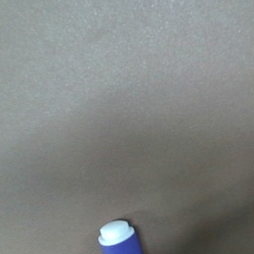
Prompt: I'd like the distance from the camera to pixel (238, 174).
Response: Estimated at 6.0 in.

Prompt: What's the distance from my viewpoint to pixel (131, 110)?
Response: Its depth is about 6.1 in.

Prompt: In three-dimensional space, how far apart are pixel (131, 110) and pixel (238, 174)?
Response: The distance is about 2.0 in.

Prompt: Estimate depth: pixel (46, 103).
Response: About 6.2 in from the camera.

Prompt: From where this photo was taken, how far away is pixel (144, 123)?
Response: That's 6.1 in.

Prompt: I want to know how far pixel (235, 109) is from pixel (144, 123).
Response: approx 1.5 in

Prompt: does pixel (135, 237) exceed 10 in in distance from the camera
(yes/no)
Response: no

